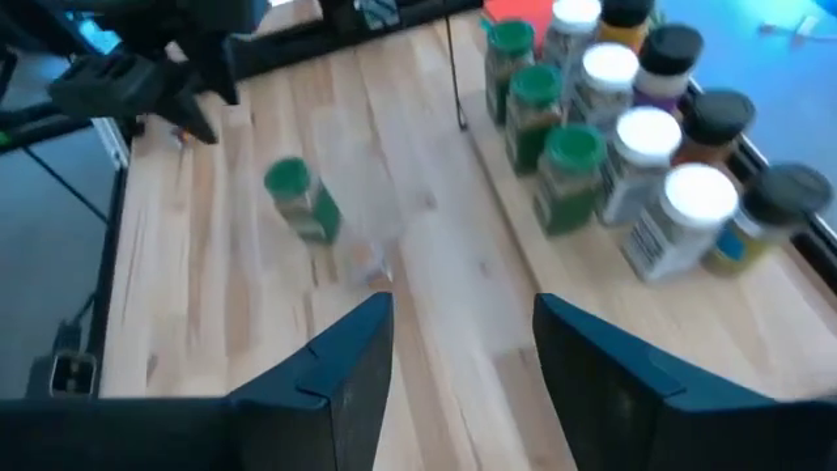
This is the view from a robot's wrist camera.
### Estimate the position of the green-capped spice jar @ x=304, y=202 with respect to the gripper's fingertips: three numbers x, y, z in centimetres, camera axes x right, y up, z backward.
(-13.1, 5.3, -30.8)

